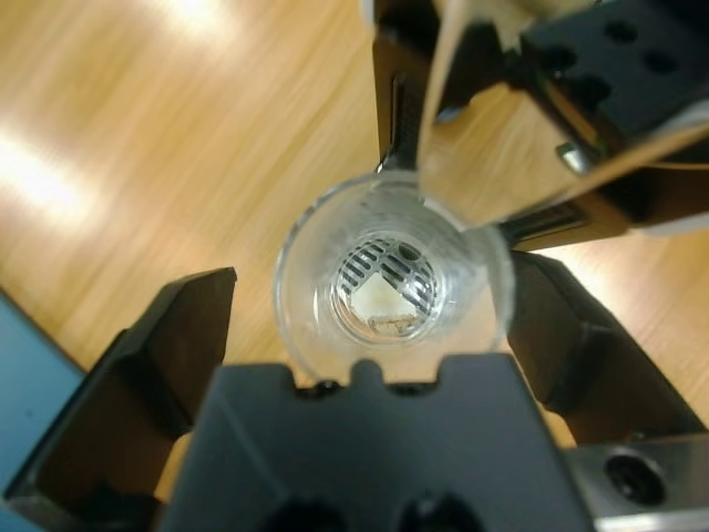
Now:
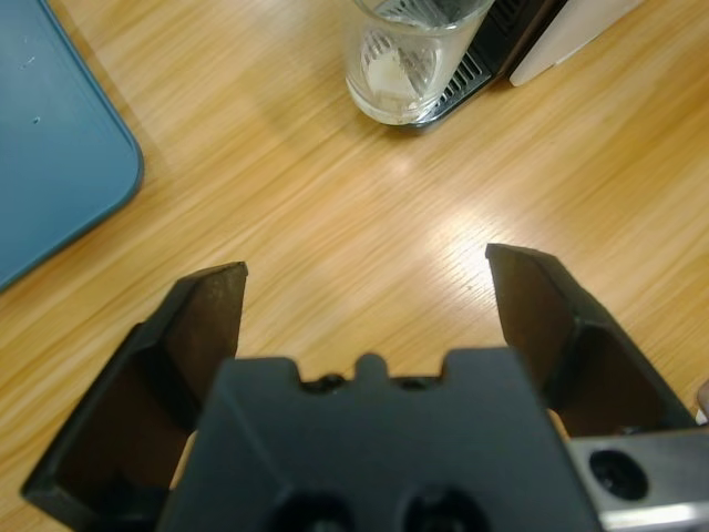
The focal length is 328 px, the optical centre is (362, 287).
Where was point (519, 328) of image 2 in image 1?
on the gripper
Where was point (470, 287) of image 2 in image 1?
hidden
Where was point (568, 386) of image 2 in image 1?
on the gripper
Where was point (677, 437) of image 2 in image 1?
on the gripper
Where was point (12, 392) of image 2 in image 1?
out of view
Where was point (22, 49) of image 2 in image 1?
out of view
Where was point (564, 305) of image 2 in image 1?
on the gripper
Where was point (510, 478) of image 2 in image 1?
on the gripper
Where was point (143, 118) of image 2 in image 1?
hidden
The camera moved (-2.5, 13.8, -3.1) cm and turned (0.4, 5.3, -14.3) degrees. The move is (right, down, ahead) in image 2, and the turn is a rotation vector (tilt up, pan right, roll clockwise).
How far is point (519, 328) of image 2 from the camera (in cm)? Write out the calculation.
In image 1: it moves with the camera, so can't triangulate
Depth by eye ≈ 10.1 cm
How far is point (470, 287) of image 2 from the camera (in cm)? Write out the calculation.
In image 1: hidden, so can't triangulate
Depth by eye ≈ 23.7 cm
